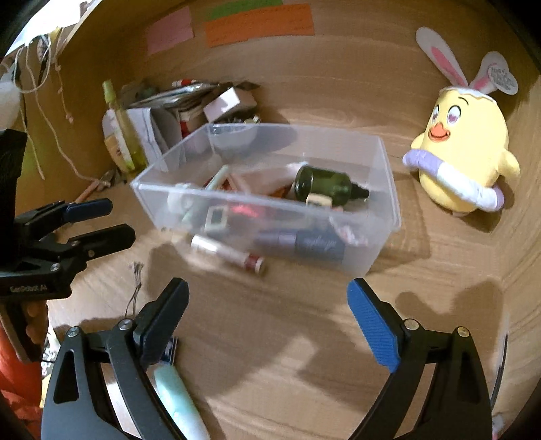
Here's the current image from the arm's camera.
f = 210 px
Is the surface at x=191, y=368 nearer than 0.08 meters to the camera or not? Nope.
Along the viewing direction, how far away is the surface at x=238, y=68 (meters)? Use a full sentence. The depth of the surface at x=238, y=68 is 0.315 meters.
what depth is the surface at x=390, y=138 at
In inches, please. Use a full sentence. Looking through the camera, the surface at x=390, y=138 is about 12.0 inches away.
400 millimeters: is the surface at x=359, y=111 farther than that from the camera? Nope.
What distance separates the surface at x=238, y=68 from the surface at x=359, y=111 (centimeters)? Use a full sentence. The 3D distance between the surface at x=238, y=68 and the surface at x=359, y=111 comes to 23.8 centimeters.
